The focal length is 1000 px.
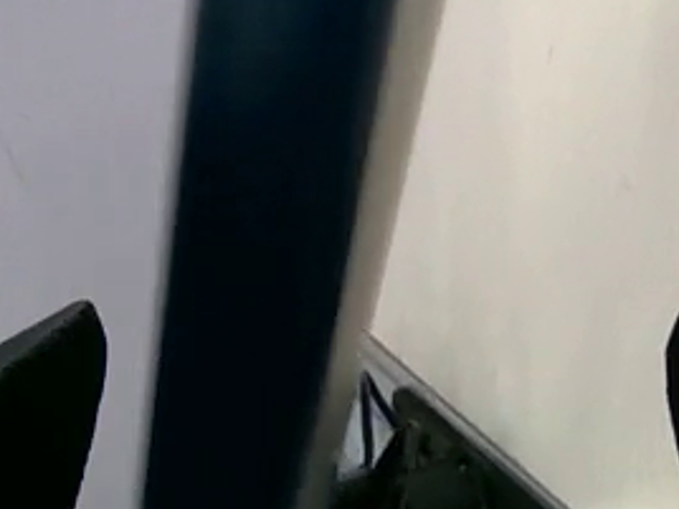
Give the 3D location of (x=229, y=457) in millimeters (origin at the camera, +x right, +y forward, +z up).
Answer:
(-8, 78, -16)

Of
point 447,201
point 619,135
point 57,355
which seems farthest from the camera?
point 447,201

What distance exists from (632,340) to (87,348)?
1.395ft

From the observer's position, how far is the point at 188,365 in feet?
0.247

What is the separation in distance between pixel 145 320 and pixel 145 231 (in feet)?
0.277

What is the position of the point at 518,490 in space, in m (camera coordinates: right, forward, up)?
(0.115, 0.636, -0.150)

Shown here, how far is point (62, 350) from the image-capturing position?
0.131 meters

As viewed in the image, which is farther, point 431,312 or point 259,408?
point 431,312

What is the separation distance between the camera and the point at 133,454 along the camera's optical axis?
93.0 centimetres

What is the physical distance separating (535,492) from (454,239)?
0.553ft

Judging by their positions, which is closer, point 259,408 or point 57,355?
point 259,408

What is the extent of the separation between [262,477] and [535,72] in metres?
0.489

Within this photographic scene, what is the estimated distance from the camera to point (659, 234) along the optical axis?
48.3cm

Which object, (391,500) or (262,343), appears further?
(391,500)

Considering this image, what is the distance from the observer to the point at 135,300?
0.864 metres

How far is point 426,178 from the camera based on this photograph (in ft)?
2.172

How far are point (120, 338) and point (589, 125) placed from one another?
1.645 ft

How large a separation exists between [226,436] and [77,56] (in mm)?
718

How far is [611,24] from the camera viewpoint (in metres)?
0.479

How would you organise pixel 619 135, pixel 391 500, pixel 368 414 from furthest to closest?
pixel 368 414 → pixel 619 135 → pixel 391 500

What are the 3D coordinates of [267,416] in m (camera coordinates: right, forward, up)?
(-0.005, 0.077, -0.012)

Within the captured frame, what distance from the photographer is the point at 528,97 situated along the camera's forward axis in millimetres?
548

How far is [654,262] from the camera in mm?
491
